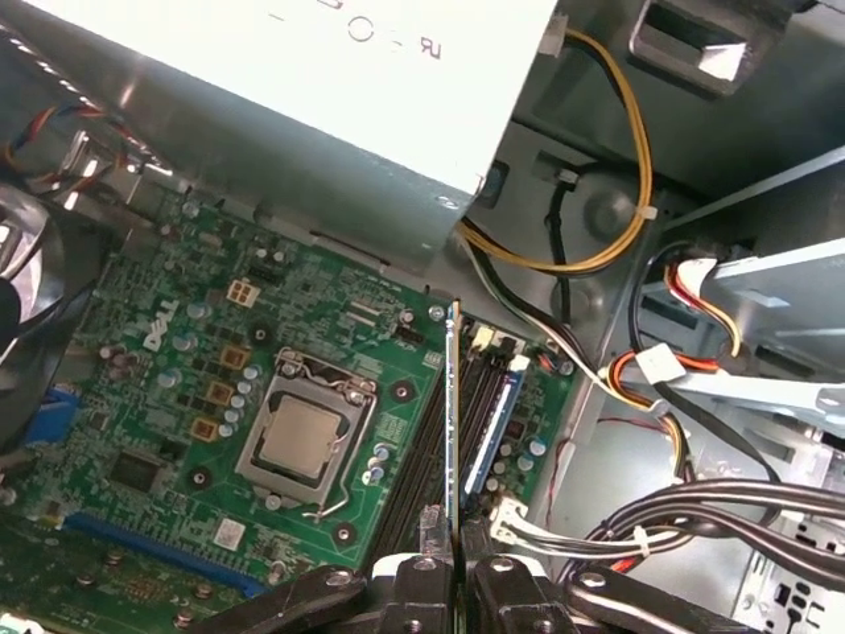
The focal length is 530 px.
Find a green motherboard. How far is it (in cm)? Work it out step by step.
Position in the image: (194, 324)
Opposite edges: (60, 385), (378, 518)
Size in pixels = √((378 - 60)² + (518 - 385)²) = 345 px
Actual size ≈ 16.5 cm
Distance = focal length · actual size / size in pixels = 530 · 16.5 / 345 = 25.3 cm
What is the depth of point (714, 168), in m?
0.248
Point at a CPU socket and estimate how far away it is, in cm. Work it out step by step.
Position in the image: (312, 422)
Opposite edges: (283, 504), (336, 367)
Size in pixels = √((336 - 283)² + (504 - 367)²) = 147 px
Actual size ≈ 7.1 cm
Distance = focal length · actual size / size in pixels = 530 · 7.1 / 147 = 25.6 cm
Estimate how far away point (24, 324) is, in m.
0.185
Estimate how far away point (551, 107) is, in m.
0.259
